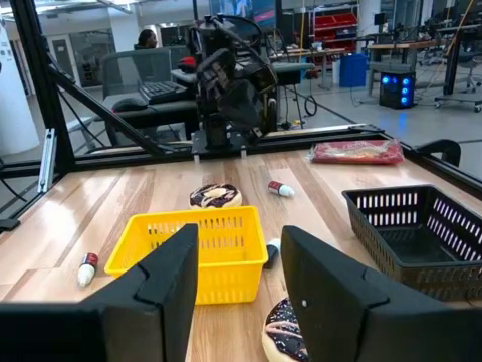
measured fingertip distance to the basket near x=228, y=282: 7.9 in.
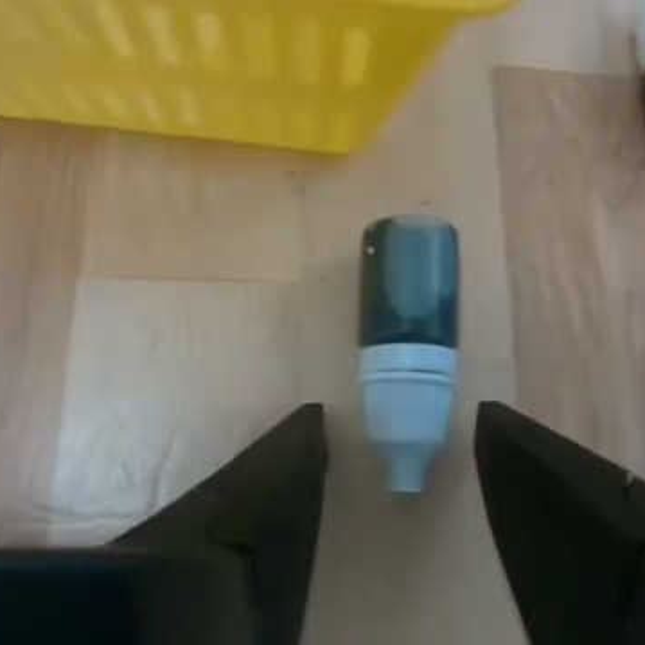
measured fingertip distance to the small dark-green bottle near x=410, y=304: 0.9 in.
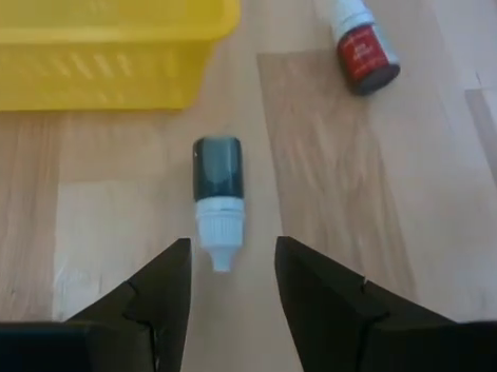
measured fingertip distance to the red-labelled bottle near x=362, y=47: 3.9 in.
